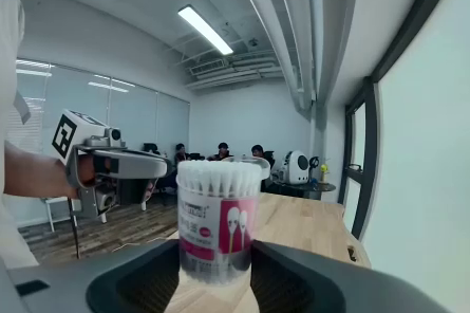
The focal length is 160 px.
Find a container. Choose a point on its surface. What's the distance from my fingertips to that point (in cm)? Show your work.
Where the fingertips would meet: at (207, 238), depth ≈ 10.7 cm
Container: at (218, 216), depth ≈ 7.4 cm
Forward = object depth − fingertip depth = 7.4 − 10.7 = -3.3 cm
Right of the fingertips ≈ 0.7 cm
Down from the fingertips ≈ -2.8 cm
Total distance = √(forward² + right² + down²) = √((-3.3)² + 0.7² + (-2.8)²) = 4.4 cm
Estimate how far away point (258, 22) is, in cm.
219.3
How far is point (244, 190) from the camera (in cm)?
7.7
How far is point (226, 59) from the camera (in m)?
3.194
